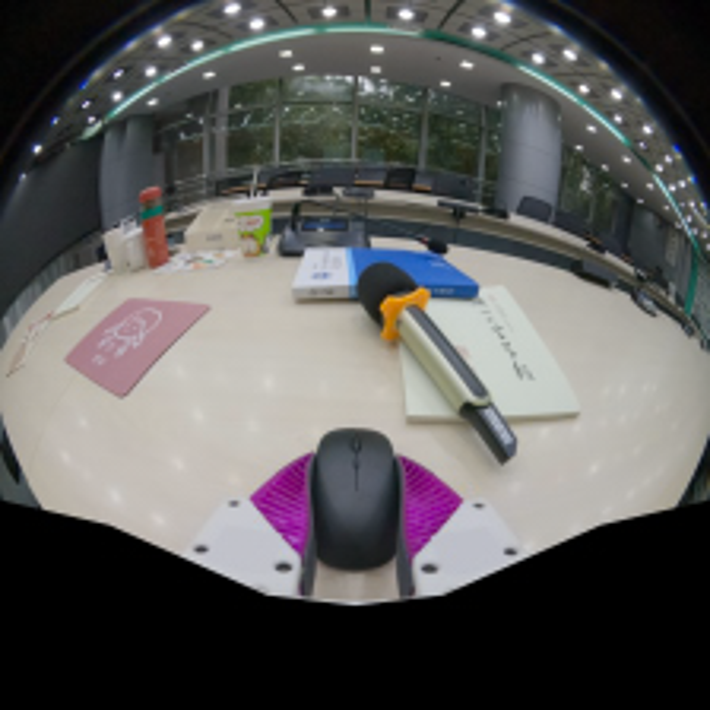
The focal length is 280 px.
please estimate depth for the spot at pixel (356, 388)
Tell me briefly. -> 270 mm, roughly.
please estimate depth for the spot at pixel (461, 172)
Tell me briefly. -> 4349 mm, roughly.
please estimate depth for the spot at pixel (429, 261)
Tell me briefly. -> 489 mm, roughly.
